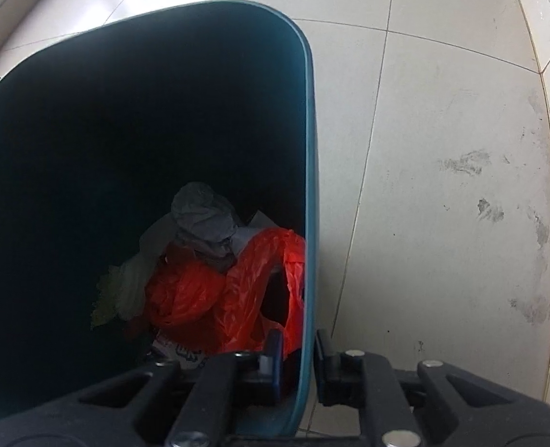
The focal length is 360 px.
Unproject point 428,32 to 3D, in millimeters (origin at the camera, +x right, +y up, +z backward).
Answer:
(241, 319, -489)

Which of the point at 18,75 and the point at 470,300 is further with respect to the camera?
the point at 470,300

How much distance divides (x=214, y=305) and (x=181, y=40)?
18.7 cm

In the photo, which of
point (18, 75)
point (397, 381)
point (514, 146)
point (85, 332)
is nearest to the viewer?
point (397, 381)

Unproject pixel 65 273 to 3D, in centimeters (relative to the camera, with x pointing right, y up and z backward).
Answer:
(-16.3, -3.4, -24.1)

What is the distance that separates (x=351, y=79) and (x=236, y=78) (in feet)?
1.107

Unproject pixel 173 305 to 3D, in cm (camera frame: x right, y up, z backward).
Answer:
(-7.8, -6.1, -26.0)

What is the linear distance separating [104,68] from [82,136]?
0.067 metres

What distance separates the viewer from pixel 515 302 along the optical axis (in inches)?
13.13

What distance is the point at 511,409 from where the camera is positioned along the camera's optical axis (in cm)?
5.4

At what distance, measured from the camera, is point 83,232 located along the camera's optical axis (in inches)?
10.10

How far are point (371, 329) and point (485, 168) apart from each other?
24.9cm

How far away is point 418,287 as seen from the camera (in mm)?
357

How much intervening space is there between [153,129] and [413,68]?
0.398 meters

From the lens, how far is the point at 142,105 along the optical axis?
0.686 feet

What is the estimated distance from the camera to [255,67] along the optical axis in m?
0.165

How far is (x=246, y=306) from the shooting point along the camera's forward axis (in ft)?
0.800

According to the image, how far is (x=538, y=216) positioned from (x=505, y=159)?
0.088 meters

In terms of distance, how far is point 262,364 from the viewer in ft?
0.322

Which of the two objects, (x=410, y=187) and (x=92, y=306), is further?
(x=410, y=187)

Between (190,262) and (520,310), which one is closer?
(190,262)

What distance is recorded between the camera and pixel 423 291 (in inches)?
13.99

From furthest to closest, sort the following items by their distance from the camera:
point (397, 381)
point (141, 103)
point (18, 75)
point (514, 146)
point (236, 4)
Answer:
1. point (514, 146)
2. point (141, 103)
3. point (18, 75)
4. point (236, 4)
5. point (397, 381)
